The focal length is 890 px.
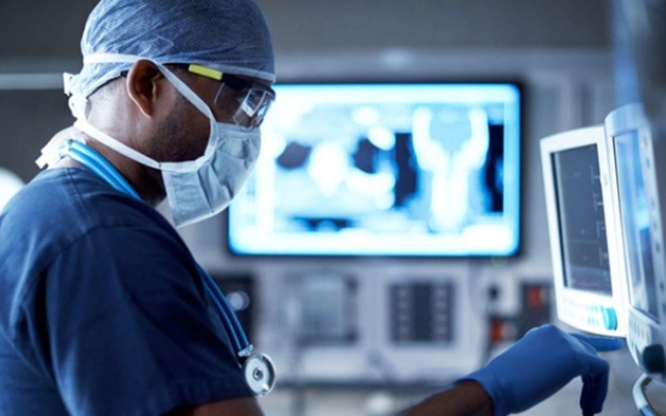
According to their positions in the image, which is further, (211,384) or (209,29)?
(209,29)

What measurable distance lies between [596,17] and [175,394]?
2384mm

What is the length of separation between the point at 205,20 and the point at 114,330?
47 cm

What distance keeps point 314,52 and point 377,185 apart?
20.8 inches

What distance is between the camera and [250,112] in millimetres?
1198

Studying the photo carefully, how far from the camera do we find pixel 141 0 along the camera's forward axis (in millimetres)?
1148

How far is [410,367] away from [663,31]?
248cm

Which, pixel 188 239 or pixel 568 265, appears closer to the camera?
pixel 568 265

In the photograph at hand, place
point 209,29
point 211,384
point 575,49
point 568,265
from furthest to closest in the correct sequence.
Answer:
1. point 575,49
2. point 568,265
3. point 209,29
4. point 211,384

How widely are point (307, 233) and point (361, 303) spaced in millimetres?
330

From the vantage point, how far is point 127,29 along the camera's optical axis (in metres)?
1.14

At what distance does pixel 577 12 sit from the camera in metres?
2.84

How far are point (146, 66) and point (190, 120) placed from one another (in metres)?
0.09

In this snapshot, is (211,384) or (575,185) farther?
(575,185)

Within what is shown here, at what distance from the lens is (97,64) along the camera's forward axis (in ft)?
3.77

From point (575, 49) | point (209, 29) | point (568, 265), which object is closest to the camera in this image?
point (209, 29)

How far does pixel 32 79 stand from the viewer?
9.55 feet

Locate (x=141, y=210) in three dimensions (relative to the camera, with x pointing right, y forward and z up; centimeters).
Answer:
(-21, 95, 0)

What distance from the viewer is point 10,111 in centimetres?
294

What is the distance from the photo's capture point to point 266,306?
3249 mm

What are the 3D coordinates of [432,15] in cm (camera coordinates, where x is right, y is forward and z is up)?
(31, 284, 61)

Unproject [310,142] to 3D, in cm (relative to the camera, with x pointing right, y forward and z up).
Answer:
(-8, 312, 23)

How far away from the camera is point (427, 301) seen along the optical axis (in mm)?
3185
